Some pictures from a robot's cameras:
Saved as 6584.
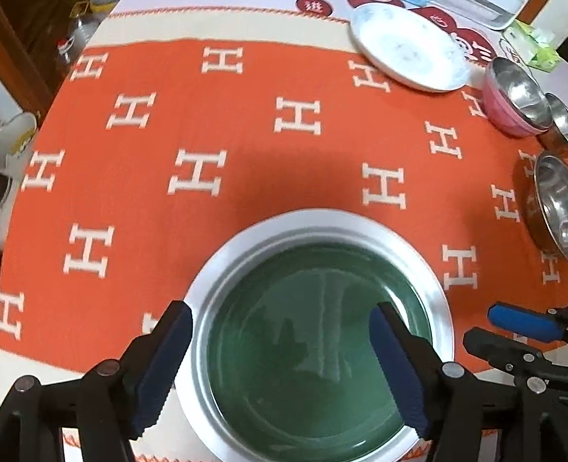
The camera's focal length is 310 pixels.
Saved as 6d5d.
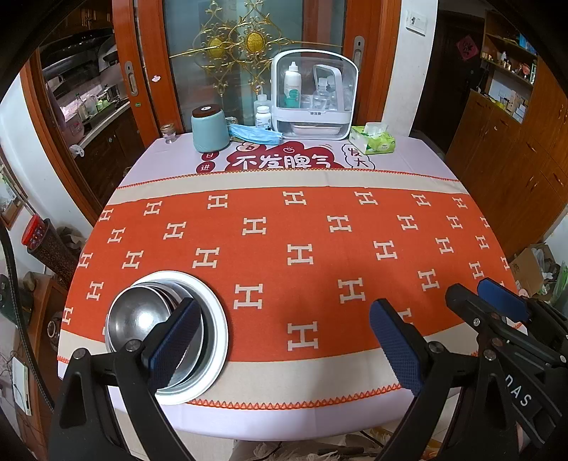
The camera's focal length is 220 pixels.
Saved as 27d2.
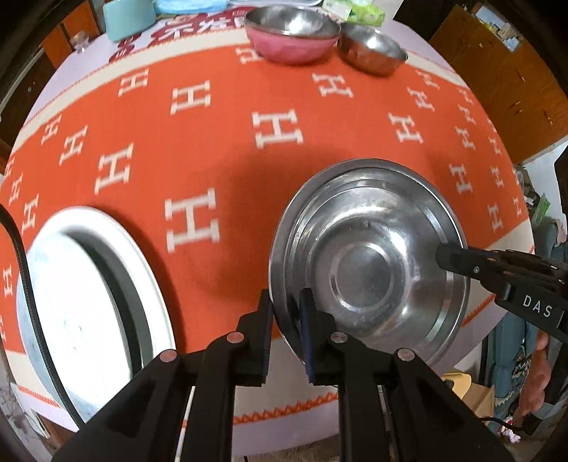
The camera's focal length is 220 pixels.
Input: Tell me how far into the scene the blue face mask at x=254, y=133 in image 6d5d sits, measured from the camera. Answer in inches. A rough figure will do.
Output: 24 in from the camera.
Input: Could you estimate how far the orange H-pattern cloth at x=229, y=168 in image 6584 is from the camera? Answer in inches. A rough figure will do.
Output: Looks like 10 in.
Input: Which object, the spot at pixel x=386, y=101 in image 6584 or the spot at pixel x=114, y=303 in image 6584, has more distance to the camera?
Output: The spot at pixel x=386, y=101 in image 6584 sits farther back.
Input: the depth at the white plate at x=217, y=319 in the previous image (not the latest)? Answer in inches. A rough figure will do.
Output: Roughly 11 in from the viewpoint.
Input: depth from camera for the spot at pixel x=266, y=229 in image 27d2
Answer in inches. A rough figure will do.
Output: 7 in, roughly.
